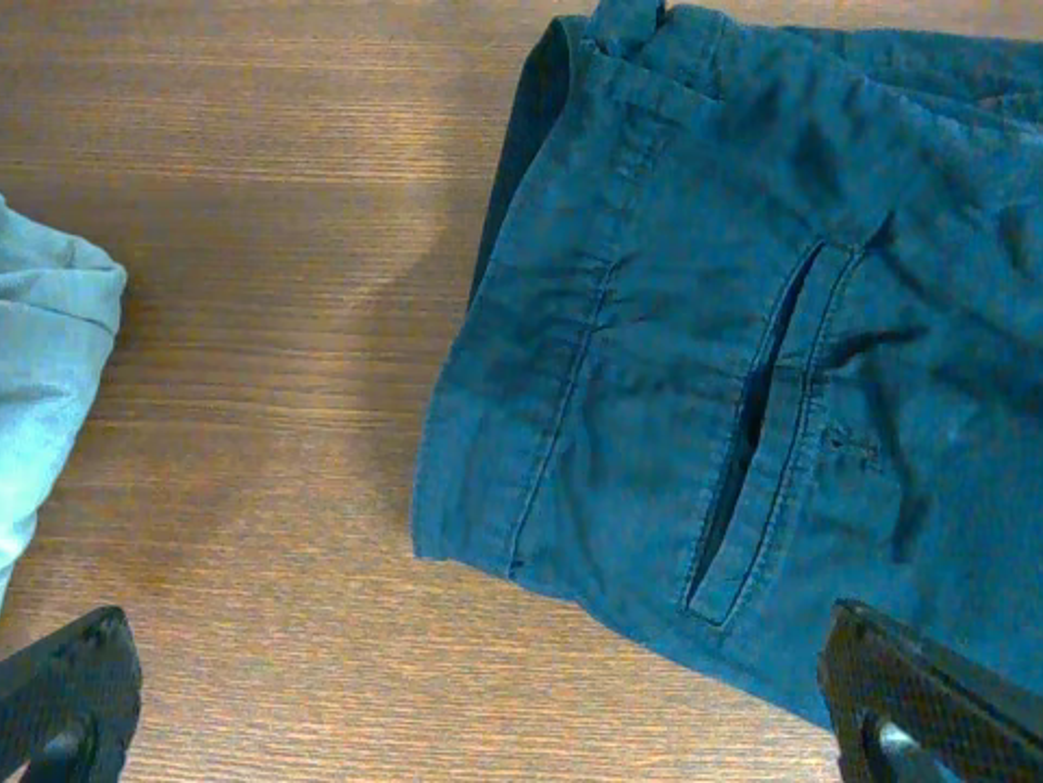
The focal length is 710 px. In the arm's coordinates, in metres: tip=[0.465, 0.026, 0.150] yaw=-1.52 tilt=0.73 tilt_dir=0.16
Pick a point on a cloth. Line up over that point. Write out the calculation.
Cloth: pixel (809, 388)
Where the gripper would land: (528, 610)
Gap right in the image ≈ 0.093 m
Gap up in the image ≈ 0.069 m
Image right, in the arm's axes = (cos(yaw), sin(yaw)) = (cos(-1.52), sin(-1.52)) = (0.051, -0.999)
Image up, in the arm's axes = (-sin(yaw), cos(yaw)) = (0.999, 0.051)
Move = gap right * image right + gap up * image up = 0.093 * (0.051, -0.999) + 0.069 * (0.999, 0.051) = (0.074, -0.089) m
Goal = tip + move = (0.465, 0.026) + (0.074, -0.089) = (0.539, -0.063) m
Length of the move = sqrt(0.074^2 + (-0.089)^2) = 0.116 m
Lined up before the move (within 0.02 m)? 0.116 >= 0.02, so no
